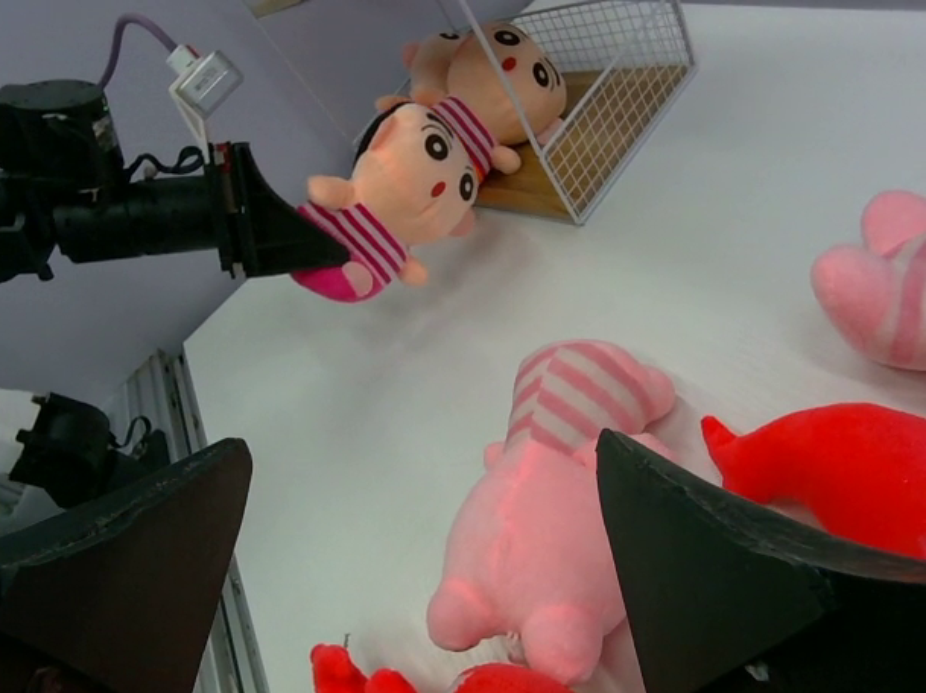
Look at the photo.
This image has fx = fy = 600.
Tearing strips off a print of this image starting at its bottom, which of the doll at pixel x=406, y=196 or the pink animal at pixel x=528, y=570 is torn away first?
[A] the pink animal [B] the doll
A
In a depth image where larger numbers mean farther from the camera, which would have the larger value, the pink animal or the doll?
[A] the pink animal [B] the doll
B
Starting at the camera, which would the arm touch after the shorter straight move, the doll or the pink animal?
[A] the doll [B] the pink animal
B
